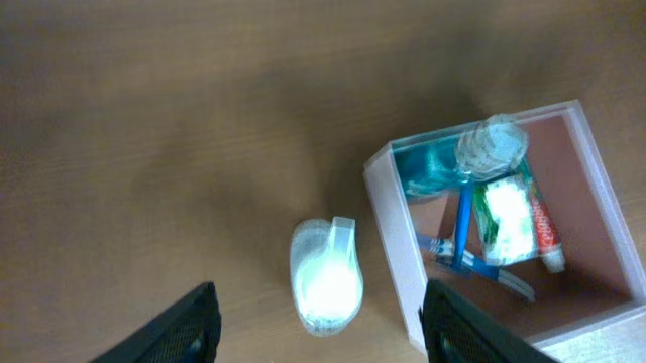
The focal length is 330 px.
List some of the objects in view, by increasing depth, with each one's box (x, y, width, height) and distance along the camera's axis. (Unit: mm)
1. clear plastic bottle: [395, 115, 134, 84]; 196 mm
2. white storage bin: [364, 101, 282, 250]; 318 mm
3. green and white packet: [474, 174, 64, 92]; 343 mm
4. red toothpaste tube: [519, 159, 46, 114]; 352 mm
5. blue pen: [451, 183, 23, 88]; 360 mm

